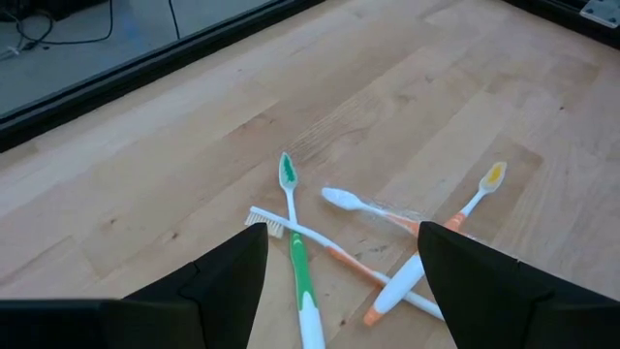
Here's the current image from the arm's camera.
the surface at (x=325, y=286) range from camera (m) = 0.225
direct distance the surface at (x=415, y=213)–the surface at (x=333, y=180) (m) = 0.075
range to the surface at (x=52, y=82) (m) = 1.563
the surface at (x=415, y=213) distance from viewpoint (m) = 0.264
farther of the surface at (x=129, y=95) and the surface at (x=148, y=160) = surface at (x=129, y=95)
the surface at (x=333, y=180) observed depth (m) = 0.278
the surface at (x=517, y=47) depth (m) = 0.421
